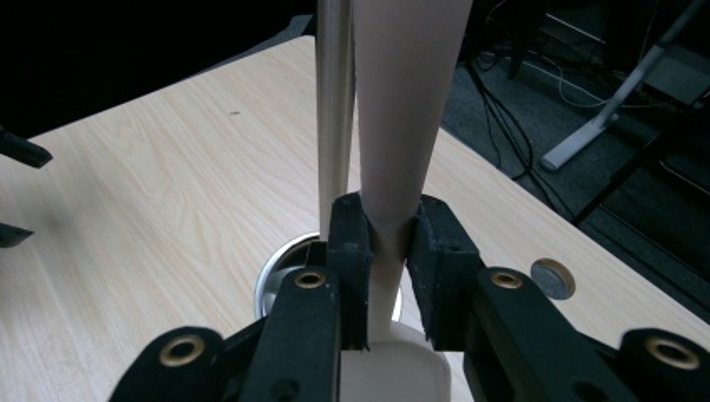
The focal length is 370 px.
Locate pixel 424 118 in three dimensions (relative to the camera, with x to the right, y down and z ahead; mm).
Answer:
(13, -15, 67)

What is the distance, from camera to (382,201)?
85mm

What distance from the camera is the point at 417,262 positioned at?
3.53 inches

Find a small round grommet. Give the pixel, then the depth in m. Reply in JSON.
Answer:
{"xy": [553, 278], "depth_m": 0.410}

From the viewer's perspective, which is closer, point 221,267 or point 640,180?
point 221,267

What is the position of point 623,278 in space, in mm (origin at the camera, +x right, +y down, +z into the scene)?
(300, 87, 402)

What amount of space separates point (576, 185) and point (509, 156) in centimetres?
25.6

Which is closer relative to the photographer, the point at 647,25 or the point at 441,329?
the point at 441,329

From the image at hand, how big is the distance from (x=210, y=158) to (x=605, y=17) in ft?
6.623

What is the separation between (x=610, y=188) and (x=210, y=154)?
3.577 ft

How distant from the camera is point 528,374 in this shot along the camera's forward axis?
5.1cm

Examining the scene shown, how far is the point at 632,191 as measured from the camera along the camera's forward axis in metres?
1.317

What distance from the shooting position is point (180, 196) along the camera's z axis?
1.406 feet

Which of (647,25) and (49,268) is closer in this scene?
(49,268)

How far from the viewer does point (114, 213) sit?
0.411 meters

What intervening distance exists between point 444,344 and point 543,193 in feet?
4.537

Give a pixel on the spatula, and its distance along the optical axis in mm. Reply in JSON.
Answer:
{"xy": [406, 101], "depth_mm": 64}

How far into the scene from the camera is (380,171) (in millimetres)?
79

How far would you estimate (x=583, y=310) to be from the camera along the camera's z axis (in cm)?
37.6

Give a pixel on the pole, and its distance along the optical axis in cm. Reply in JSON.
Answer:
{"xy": [335, 101], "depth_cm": 16.8}
